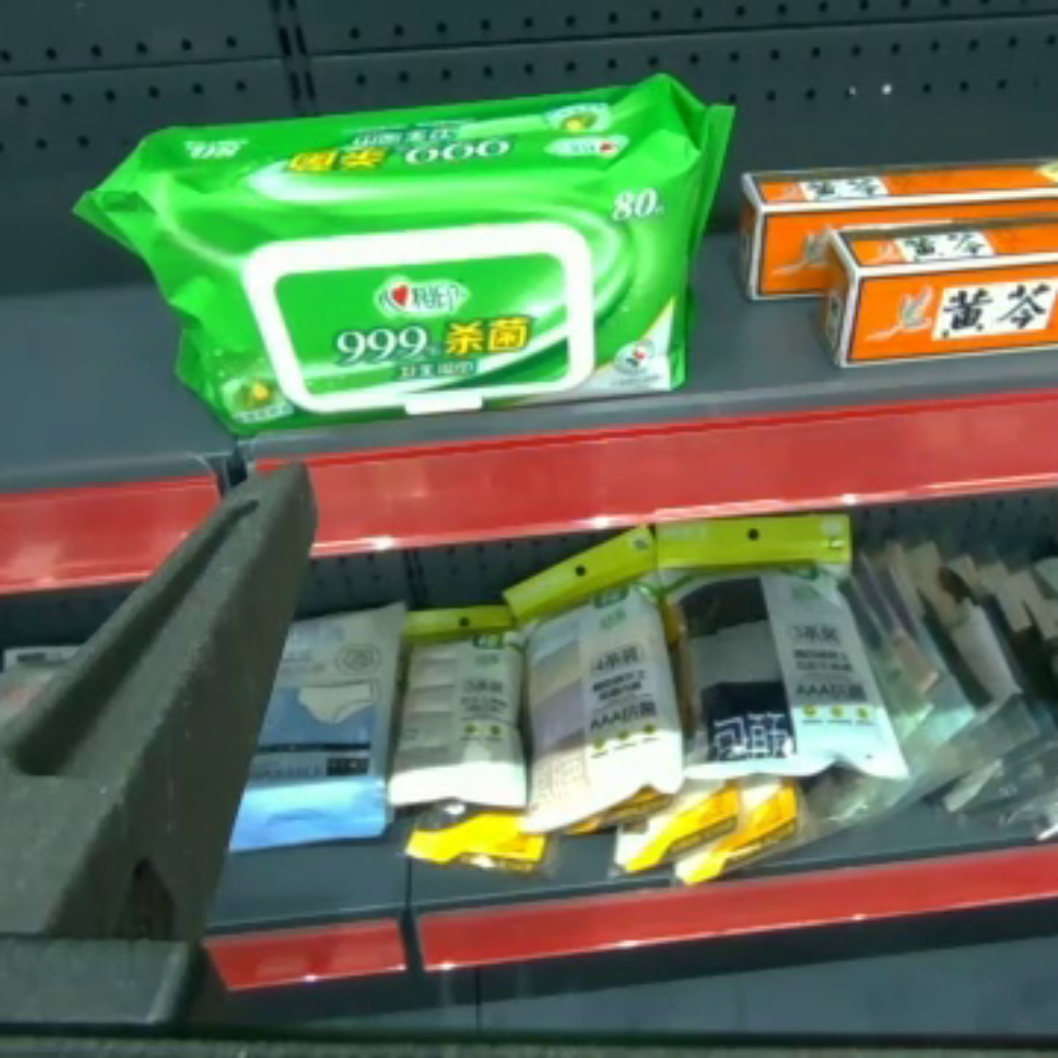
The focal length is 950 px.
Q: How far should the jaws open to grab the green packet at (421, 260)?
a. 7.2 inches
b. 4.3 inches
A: b. 4.3 inches
